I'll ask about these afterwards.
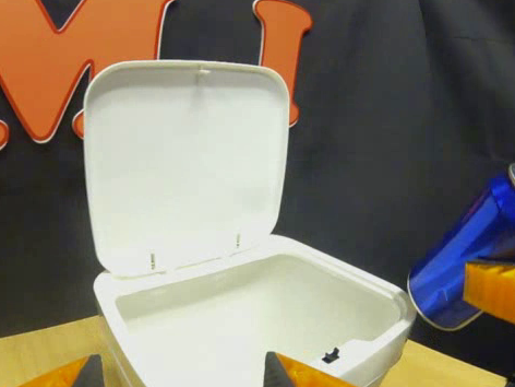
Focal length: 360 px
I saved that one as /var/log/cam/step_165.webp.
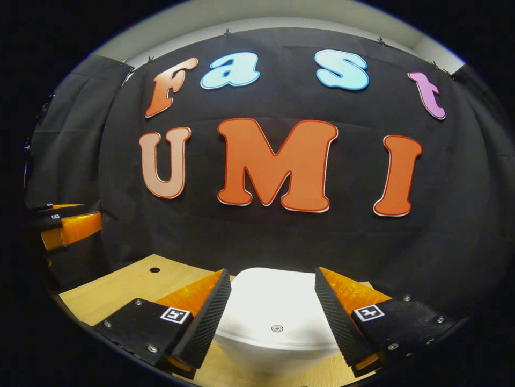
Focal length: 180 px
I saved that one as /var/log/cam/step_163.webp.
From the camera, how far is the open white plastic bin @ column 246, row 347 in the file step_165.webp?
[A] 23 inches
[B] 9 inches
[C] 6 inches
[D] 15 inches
D
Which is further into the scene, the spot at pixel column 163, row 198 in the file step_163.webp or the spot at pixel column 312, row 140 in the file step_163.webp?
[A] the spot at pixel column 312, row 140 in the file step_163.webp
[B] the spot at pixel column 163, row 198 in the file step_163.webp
B
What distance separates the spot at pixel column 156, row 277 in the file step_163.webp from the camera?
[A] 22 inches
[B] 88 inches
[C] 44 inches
A
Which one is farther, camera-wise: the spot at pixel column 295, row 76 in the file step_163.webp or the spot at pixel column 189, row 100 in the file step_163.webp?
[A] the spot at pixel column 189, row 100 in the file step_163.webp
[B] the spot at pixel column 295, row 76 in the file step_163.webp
A
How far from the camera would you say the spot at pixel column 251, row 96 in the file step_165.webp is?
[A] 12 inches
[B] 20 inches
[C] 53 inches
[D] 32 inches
A
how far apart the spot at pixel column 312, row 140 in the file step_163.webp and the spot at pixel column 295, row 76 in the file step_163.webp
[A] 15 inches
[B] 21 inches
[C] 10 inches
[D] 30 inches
C
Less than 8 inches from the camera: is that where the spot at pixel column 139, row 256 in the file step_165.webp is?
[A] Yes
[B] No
B
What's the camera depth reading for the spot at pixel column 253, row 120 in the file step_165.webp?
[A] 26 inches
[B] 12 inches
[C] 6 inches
B
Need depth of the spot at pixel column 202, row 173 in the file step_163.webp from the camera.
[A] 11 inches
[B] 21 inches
B
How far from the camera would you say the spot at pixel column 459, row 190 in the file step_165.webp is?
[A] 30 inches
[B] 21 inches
A
